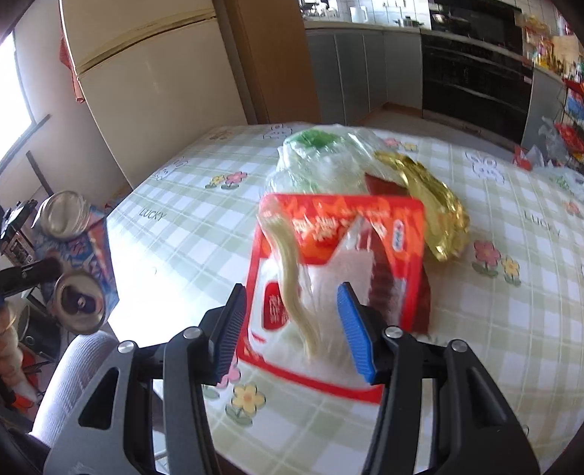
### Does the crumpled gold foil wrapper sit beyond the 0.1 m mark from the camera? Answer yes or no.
yes

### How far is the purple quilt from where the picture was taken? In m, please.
I don't see any purple quilt in this image.

